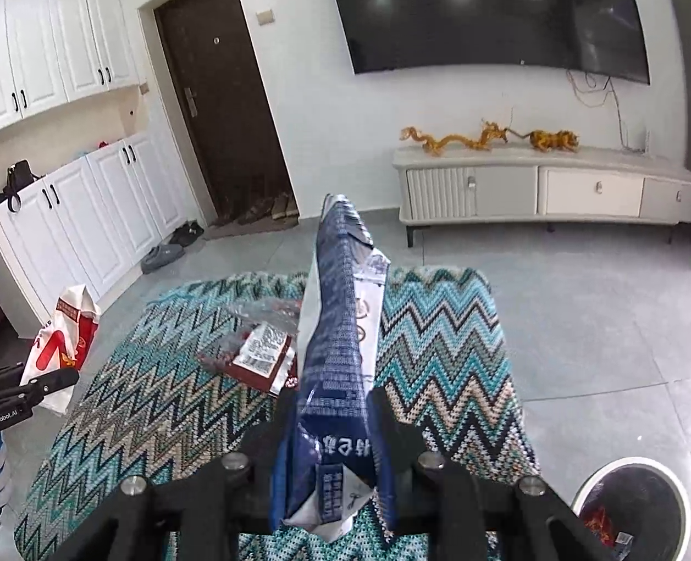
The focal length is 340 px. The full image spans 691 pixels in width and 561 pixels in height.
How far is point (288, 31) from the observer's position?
51.77 inches

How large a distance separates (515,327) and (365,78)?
125.1cm

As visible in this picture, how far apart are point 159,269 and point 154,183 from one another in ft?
2.171

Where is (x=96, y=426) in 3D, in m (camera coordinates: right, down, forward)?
(-0.345, 0.195, 0.340)

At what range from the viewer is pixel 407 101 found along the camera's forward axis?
1.411 meters

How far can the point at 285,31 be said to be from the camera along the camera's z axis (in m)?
1.318

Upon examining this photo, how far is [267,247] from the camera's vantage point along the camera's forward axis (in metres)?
1.909

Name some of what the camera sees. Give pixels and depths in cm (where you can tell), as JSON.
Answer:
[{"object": "round bin", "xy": [630, 521]}, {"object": "white TV cabinet", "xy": [547, 192], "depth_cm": 126.4}, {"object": "barcode label", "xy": [264, 356], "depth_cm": 33.7}]

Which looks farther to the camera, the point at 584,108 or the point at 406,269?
the point at 584,108

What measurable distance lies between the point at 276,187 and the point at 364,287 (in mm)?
2489

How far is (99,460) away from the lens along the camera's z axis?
0.962 feet

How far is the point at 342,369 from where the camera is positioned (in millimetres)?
106

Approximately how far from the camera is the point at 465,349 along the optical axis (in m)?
0.353

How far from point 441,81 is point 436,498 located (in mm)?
1647

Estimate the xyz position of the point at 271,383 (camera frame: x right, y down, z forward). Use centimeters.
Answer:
(-7.3, 10.1, 31.7)

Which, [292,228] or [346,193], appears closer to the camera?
[346,193]

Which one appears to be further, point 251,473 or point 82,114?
point 82,114

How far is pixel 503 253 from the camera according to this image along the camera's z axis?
1364 mm
